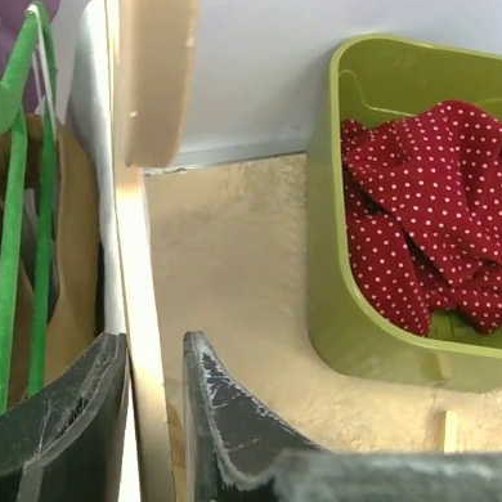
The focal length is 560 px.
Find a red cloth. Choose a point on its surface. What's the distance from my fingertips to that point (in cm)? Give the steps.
Where the fingertips would meet: at (155, 343), depth ≈ 14.8 cm
Red cloth: at (447, 198), depth ≈ 50.5 cm
Forward = object depth - fingertip depth = 50.5 - 14.8 = 35.7 cm
Right of the fingertips ≈ 24.9 cm
Down from the fingertips ≈ -7.2 cm
Straight-line distance = sqrt(forward^2 + right^2 + down^2) = sqrt(35.7^2 + 24.9^2 + (-7.2)^2) = 44.1 cm
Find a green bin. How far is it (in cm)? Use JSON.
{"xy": [394, 76], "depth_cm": 67.6}
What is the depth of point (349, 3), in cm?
59.3
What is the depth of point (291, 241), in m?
0.686
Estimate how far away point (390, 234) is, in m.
0.513
